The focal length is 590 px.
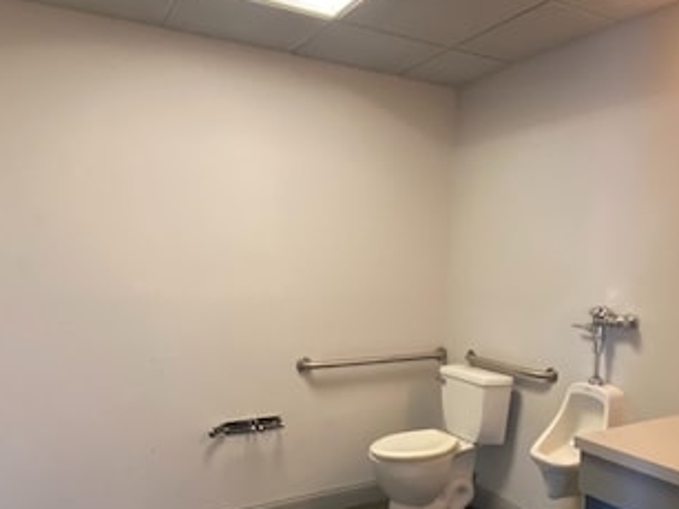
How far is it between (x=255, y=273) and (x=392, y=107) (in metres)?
1.14

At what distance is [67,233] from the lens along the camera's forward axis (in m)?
2.47

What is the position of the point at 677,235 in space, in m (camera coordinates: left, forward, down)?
(-1.26, 2.13, -0.06)

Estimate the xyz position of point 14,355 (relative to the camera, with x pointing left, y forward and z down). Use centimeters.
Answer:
(128, 238, 42)

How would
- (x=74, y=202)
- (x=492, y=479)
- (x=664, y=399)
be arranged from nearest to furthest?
(x=664, y=399), (x=74, y=202), (x=492, y=479)

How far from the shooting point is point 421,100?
326 centimetres

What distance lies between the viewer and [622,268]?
2316 mm

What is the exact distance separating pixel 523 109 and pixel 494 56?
0.27m

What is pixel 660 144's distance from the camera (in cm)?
222

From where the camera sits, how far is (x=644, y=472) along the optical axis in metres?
1.53

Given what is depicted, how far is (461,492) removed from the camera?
9.01ft

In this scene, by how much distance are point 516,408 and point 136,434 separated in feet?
5.92

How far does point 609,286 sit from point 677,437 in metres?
0.77

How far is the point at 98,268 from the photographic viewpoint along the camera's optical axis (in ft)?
8.27

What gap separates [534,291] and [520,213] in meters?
0.39

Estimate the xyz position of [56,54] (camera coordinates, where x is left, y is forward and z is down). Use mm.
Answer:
(1081, 2487, -743)

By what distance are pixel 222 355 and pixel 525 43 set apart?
1937 millimetres

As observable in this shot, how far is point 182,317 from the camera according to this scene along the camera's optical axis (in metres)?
2.67

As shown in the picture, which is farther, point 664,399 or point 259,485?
point 259,485

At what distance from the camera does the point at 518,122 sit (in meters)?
2.89

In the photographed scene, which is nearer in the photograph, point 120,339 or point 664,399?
point 664,399

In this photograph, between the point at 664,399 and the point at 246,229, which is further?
the point at 246,229

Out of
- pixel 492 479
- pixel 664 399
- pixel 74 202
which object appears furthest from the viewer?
pixel 492 479
